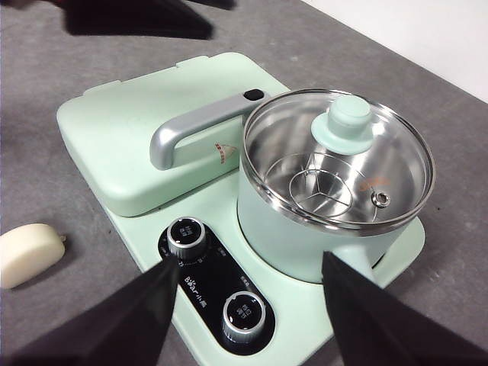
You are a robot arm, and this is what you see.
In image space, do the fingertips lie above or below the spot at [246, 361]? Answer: In the shot, the fingertips are above the spot at [246, 361].
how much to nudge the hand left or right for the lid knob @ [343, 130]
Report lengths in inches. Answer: 2.7 in right to line up with the lid knob @ [343, 130].
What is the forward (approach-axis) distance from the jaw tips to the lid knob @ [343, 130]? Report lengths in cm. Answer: Still 14.4 cm.
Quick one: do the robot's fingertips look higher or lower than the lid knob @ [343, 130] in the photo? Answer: In the photo, the robot's fingertips appear lower than the lid knob @ [343, 130].
